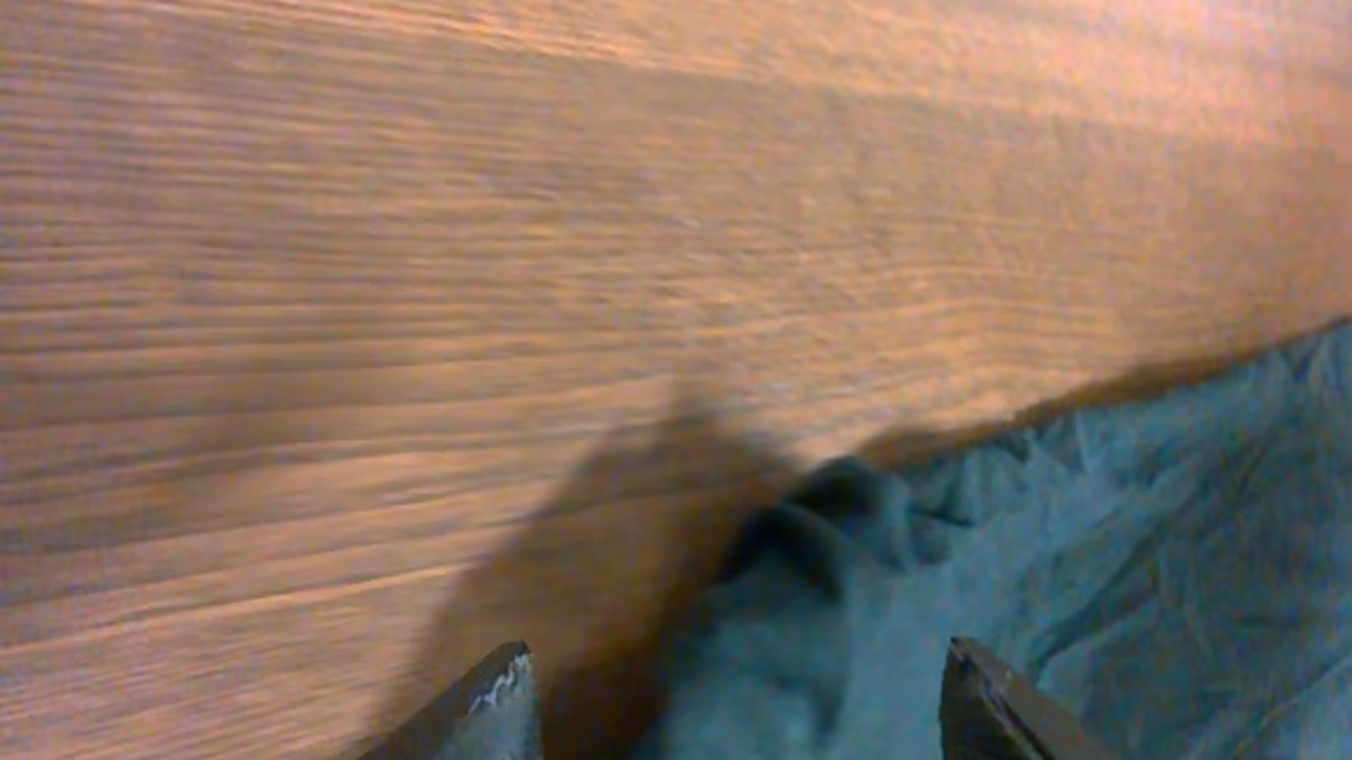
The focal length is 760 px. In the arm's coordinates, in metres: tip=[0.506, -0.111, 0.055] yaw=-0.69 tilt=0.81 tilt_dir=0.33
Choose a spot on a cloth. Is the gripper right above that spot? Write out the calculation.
Cloth: pixel (1202, 550)
Spot straight below the gripper: (585, 639)
Offset right in the image ~ 0.217 m
Offset up in the image ~ 0.021 m
Image right, in the arm's axes = (cos(yaw), sin(yaw)) = (cos(-0.69), sin(-0.69)) = (0.771, -0.637)
Image up, in the arm's axes = (-sin(yaw), cos(yaw)) = (0.637, 0.771)
Move = offset right * image right + offset up * image up = 0.217 * (0.771, -0.637) + 0.021 * (0.637, 0.771) = (0.181, -0.122) m
Target = tip + move = (0.506, -0.111) + (0.181, -0.122) = (0.687, -0.233) m
Length of the move = sqrt(0.181**2 + (-0.122)**2) = 0.218 m
Lined up (within 0.02 m)? 0.218 >= 0.02, so no
